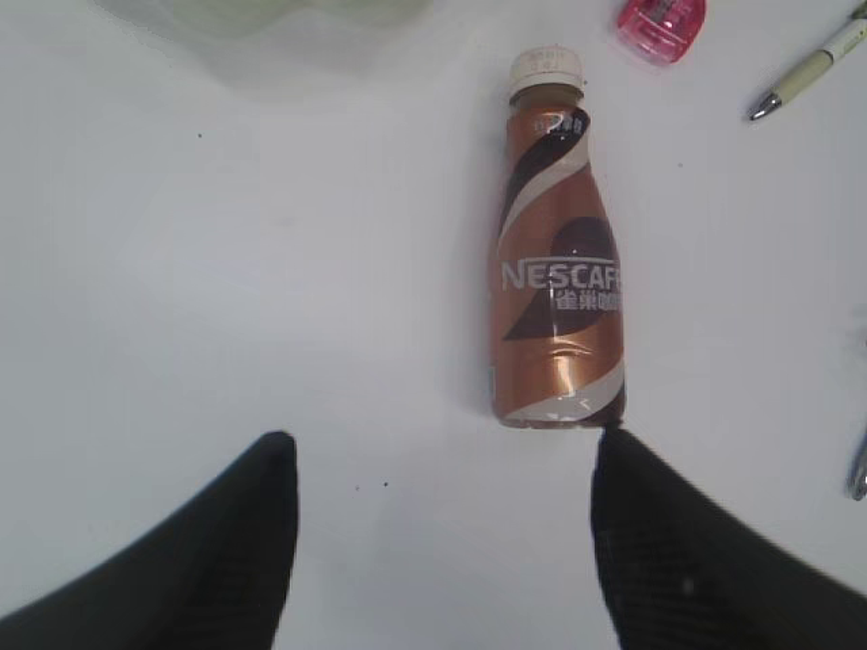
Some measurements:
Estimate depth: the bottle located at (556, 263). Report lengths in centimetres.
Around 26.8 cm.

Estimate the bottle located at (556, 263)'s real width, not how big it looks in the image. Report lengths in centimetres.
Around 4.9 cm.

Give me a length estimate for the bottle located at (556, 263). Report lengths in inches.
Around 6.4 in.

